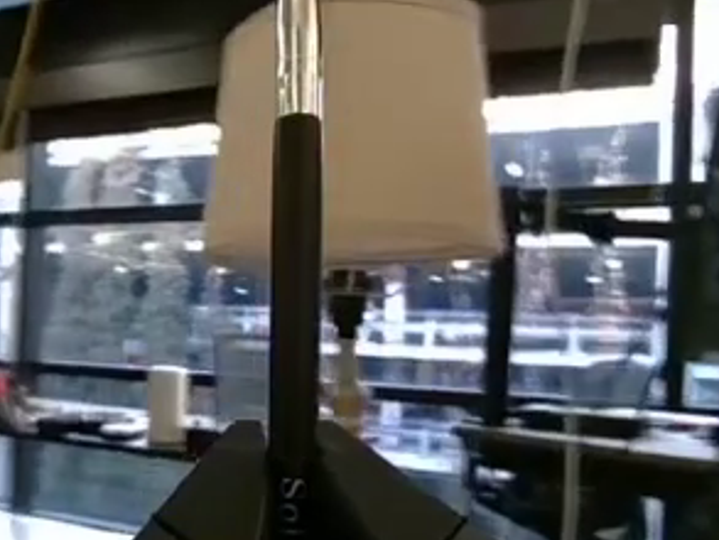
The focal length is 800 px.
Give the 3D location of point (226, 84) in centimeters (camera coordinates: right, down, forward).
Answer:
(-11.6, -15.9, 68.3)

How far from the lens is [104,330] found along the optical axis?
3713mm

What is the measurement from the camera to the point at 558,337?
341.2cm

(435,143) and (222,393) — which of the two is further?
(222,393)

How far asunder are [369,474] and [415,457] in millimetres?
3480

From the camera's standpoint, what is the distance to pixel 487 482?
135.2 centimetres

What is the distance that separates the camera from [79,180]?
3837 millimetres

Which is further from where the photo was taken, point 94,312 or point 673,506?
point 94,312

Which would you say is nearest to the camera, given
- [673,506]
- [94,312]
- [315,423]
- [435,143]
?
[315,423]

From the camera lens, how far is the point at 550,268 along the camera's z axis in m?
3.44

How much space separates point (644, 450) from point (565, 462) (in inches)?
4.13

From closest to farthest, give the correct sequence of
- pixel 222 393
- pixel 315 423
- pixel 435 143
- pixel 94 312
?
pixel 315 423 → pixel 435 143 → pixel 222 393 → pixel 94 312

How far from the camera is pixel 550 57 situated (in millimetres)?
3287

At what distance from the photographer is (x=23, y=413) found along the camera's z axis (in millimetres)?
2297

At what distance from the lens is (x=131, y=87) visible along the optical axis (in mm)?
3690

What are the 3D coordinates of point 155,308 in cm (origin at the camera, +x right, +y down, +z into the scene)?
(-96.7, 17.8, 366.6)

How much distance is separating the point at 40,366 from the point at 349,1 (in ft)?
11.84

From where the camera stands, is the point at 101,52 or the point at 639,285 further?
the point at 101,52

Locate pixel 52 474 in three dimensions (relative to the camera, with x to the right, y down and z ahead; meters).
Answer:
(-1.492, 1.001, 3.636)

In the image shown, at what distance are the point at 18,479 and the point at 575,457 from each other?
129.94 inches

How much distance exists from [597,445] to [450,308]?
7.777 feet

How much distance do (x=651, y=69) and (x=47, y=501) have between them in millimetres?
3224

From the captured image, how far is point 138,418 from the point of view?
237.8 centimetres
